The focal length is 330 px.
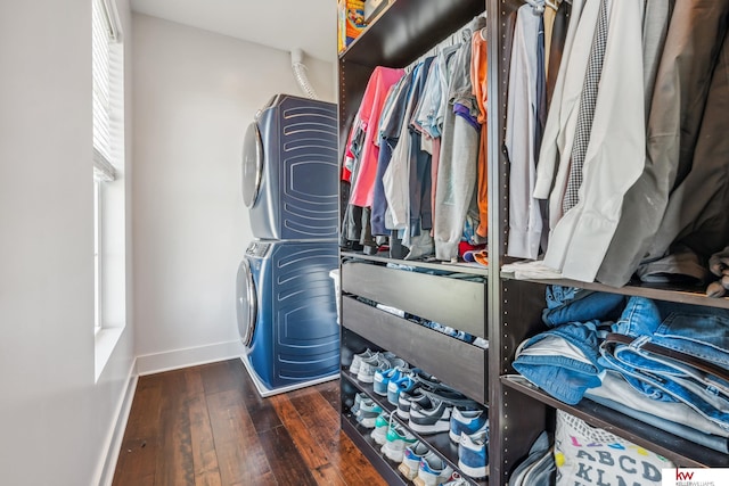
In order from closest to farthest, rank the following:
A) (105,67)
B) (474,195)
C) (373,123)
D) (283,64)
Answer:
(474,195), (373,123), (105,67), (283,64)

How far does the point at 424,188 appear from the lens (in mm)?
1180

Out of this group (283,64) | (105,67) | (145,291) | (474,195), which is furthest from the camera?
(283,64)

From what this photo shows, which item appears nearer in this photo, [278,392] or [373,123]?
[373,123]

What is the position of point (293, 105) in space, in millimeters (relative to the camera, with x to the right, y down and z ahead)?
(-445, -862, 2068)

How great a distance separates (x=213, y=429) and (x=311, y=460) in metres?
0.59

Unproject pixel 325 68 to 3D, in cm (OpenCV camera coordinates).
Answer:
(-36, -160, 304)

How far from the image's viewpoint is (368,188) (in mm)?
1398

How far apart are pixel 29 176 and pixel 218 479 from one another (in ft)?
4.28

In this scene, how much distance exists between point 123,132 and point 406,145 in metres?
1.75

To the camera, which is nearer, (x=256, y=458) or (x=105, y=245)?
(x=256, y=458)

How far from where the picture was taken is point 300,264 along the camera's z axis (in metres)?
2.13

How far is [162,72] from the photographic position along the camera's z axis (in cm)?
243

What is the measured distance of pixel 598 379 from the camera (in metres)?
0.74

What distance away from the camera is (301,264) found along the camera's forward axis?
2.13 metres

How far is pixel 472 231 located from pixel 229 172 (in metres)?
2.23

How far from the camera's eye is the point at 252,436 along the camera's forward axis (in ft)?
5.42

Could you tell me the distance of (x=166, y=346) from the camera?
2451 mm

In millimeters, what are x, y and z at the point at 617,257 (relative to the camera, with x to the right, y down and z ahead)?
(477, 28, 623)

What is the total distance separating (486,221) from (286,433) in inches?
57.4

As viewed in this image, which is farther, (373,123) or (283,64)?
(283,64)

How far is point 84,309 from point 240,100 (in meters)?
2.09

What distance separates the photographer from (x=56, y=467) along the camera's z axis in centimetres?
83
